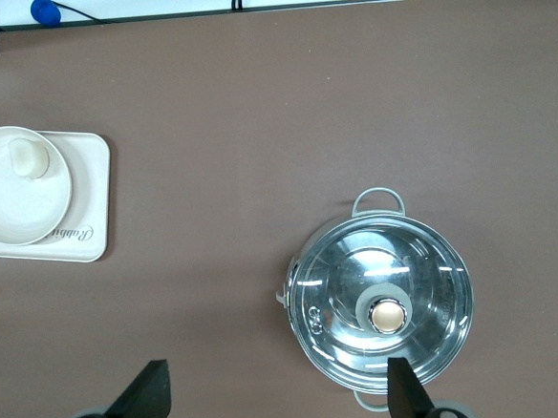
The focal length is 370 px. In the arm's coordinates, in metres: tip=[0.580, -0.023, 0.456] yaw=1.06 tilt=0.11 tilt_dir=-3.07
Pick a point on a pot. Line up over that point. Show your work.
Pot: pixel (378, 290)
Where the gripper would land: (308, 268)
Offset right in the picture ≈ 0.088 m
Offset up in the picture ≈ -0.022 m
Picture right, in the arm's axes = (cos(yaw), sin(yaw)) = (cos(1.06), sin(1.06)) = (0.489, 0.872)
Picture up, in the arm's axes = (-sin(yaw), cos(yaw)) = (-0.872, 0.489)
Move = offset right * picture right + offset up * picture up = 0.088 * (0.489, 0.872) + (-0.022) * (-0.872, 0.489) = (0.062, 0.066) m
New position = tip + move = (0.580, -0.023) + (0.062, 0.066) = (0.642, 0.043) m
Distance to move = sqrt(0.062^2 + 0.066^2) = 0.091 m
Lined up to begin with (within 0.02 m)? 0.091 >= 0.02, so no
